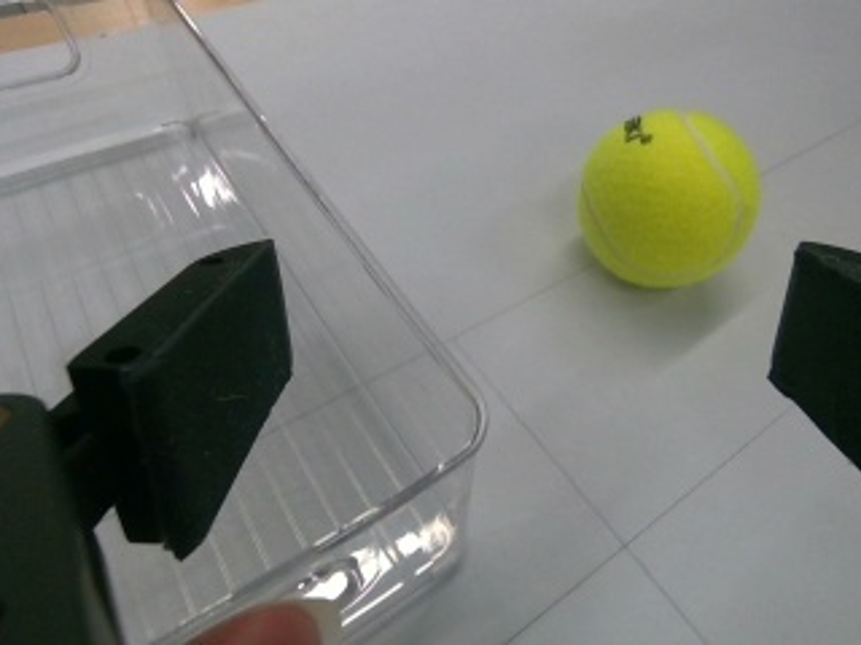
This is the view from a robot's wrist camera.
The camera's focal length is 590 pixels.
The true width of the tennis ball @ (668, 197) is 6.4 cm.
